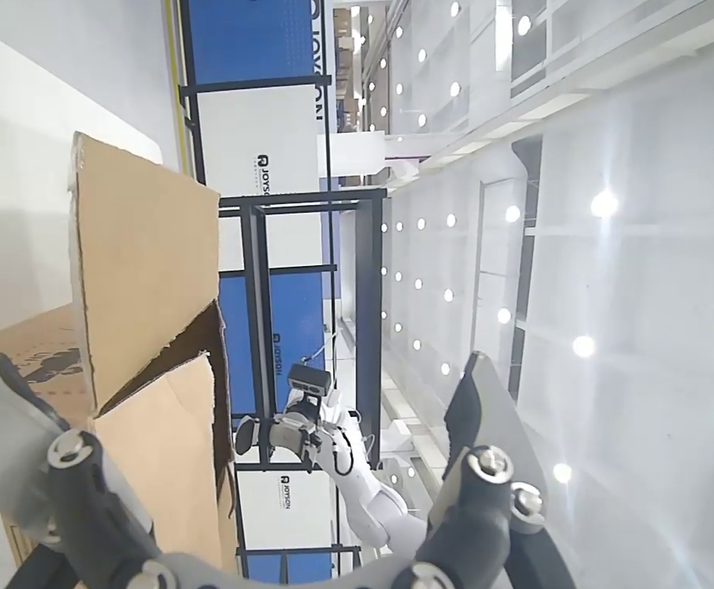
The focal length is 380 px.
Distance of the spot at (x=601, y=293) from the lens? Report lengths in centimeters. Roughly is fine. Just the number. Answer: 458
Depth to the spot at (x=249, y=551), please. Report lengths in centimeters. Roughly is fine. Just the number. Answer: 308
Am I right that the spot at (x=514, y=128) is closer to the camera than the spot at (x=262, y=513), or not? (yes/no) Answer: No.
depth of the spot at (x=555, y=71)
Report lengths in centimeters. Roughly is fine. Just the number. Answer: 450
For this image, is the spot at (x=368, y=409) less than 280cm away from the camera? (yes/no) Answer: Yes.
